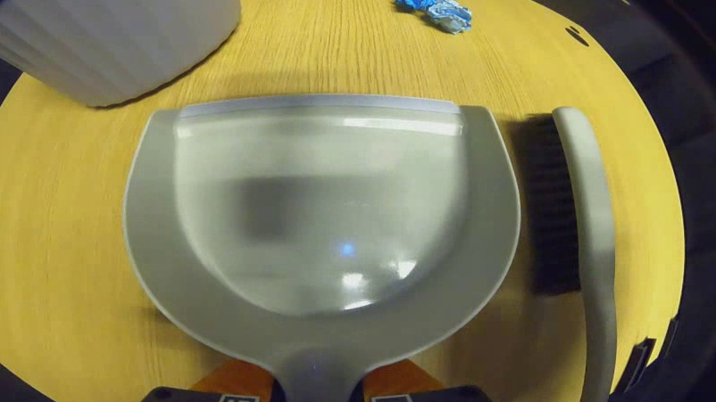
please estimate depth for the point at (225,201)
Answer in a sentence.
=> I'd estimate 13.4 centimetres.
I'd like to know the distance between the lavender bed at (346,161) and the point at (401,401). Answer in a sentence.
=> This image doesn't seem to have a lavender bed in it.
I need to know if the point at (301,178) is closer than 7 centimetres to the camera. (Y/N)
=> N
